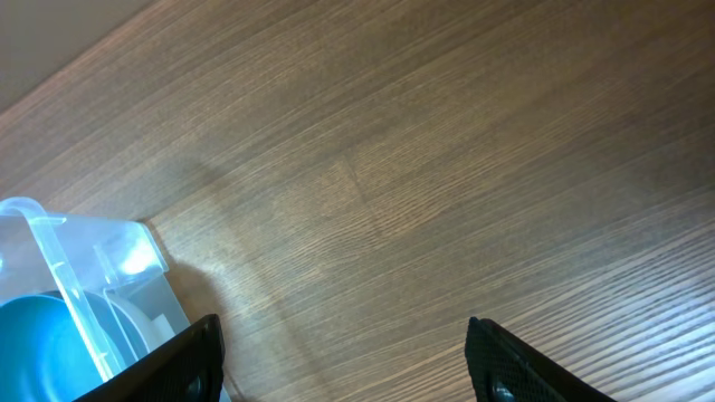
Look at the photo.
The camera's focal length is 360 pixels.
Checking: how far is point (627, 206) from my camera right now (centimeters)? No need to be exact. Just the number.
33

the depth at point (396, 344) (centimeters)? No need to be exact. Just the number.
36

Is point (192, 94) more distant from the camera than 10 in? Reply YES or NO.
YES

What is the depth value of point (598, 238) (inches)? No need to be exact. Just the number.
13

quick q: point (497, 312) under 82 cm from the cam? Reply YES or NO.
YES

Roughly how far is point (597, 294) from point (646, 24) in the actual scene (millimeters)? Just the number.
257

